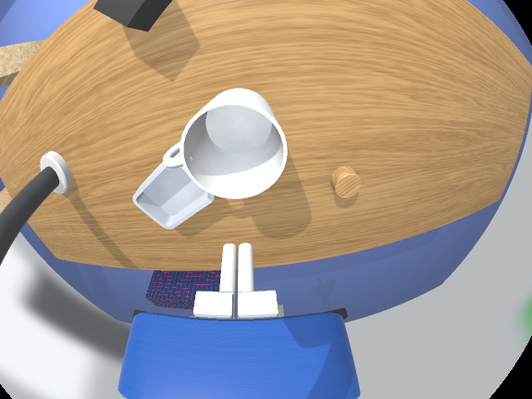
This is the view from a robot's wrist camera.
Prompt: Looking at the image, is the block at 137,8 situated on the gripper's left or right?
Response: left

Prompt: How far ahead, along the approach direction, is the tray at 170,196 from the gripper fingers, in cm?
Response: 15.2cm

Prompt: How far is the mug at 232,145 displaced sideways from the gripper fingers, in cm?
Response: left: 1.1cm

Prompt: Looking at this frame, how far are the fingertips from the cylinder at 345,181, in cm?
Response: 19.1cm

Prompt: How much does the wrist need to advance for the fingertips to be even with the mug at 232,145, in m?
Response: 0.147m

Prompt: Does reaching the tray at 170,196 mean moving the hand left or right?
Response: left

